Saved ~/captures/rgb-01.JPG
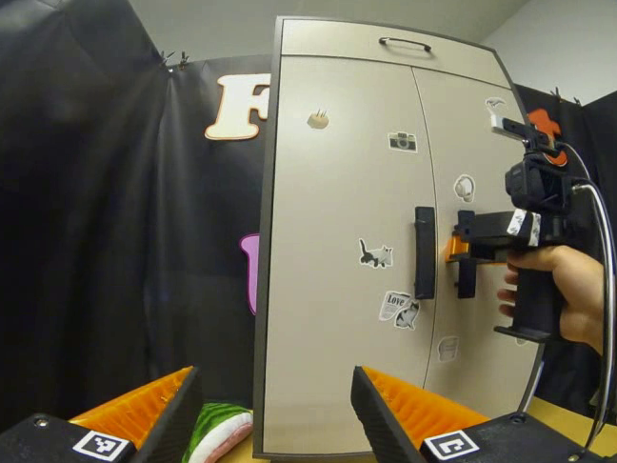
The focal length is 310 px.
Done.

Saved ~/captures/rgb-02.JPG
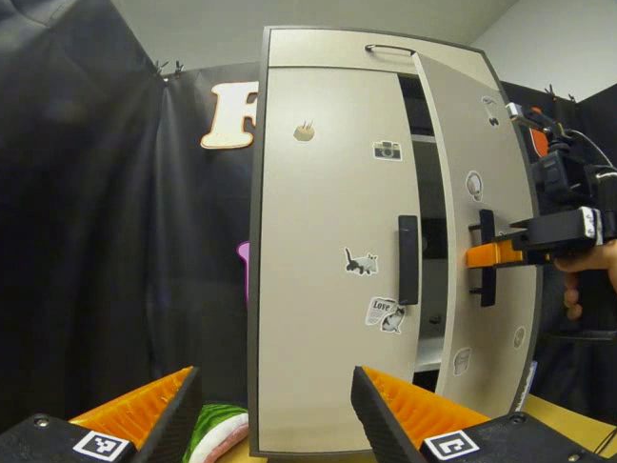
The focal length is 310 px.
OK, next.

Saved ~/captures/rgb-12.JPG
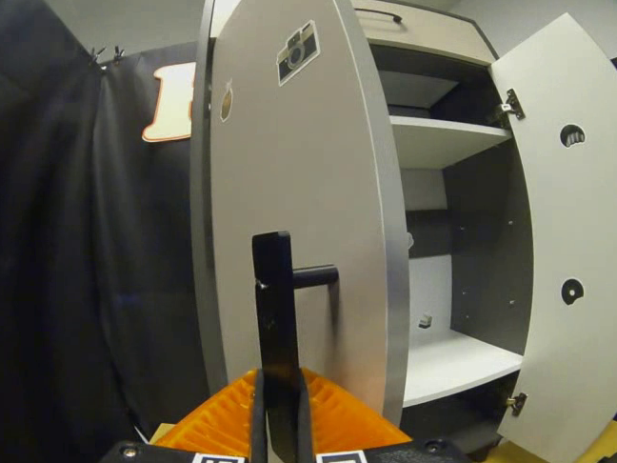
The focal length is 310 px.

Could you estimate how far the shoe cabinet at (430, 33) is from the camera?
~409 mm
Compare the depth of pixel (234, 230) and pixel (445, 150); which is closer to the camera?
Pixel (234, 230)
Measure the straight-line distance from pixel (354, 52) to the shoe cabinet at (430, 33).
~461 mm
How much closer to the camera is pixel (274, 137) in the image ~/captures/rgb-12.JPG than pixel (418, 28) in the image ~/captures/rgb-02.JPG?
1591 mm
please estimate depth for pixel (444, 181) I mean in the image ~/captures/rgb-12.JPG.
~713 mm
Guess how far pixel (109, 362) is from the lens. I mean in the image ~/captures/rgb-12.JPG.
~681 mm
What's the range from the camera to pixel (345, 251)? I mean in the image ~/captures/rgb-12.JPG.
~139 mm
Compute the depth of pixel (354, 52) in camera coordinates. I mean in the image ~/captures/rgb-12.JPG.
~130 mm
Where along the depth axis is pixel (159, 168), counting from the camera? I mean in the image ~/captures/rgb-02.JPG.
~951 mm
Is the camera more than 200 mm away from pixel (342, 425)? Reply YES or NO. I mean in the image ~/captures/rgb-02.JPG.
YES
